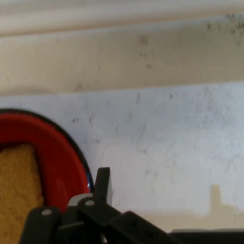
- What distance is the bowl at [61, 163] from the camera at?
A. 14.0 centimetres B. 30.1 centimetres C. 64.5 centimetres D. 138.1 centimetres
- B
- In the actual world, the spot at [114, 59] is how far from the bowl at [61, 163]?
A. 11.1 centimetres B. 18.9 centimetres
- A
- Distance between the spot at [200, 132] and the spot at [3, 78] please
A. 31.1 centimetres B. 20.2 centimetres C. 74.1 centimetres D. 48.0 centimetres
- B
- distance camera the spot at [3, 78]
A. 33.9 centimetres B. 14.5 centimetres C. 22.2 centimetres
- A
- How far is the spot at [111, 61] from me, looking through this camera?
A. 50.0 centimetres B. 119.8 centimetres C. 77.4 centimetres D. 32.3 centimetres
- D
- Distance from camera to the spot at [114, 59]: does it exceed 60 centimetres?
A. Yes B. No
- B
